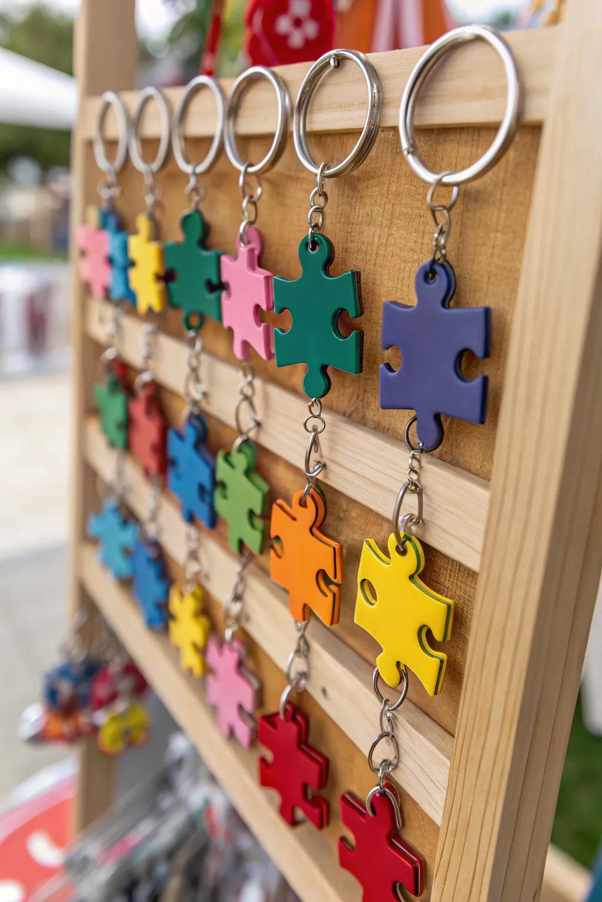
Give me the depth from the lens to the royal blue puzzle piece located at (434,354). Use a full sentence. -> The depth of the royal blue puzzle piece located at (434,354) is 23.6 cm.
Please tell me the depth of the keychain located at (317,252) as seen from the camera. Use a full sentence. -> Along the camera's viewing axis, the keychain located at (317,252) is 26.7 cm out.
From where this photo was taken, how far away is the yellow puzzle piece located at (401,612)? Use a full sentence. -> From where the picture was taken, the yellow puzzle piece located at (401,612) is about 25.6 cm away.
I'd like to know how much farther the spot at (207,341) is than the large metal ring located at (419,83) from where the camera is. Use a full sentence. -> The difference in camera distance, the spot at (207,341) minus the large metal ring located at (419,83), is 12.5 cm.
